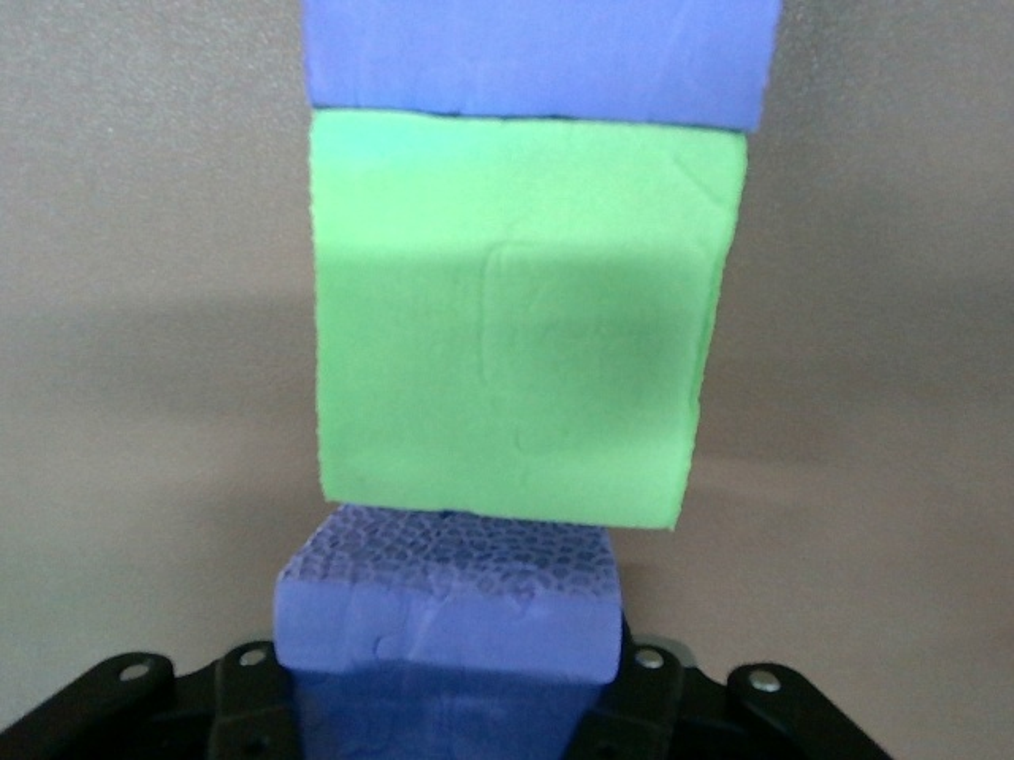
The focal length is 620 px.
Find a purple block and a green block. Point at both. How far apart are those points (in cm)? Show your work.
Purple block: at (667, 62), depth ≈ 7.6 cm
Green block: at (518, 273), depth ≈ 8.5 cm
Gap in the image plane ≈ 3.1 cm
Depth gap = 8.5 - 7.6 = 0.9 cm
Distance = √(gap in the image plane² + depth gap²) = √(3.1² + 0.9²) = 3.2 cm
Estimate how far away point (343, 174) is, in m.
0.08
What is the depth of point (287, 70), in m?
0.14
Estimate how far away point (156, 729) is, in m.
0.10
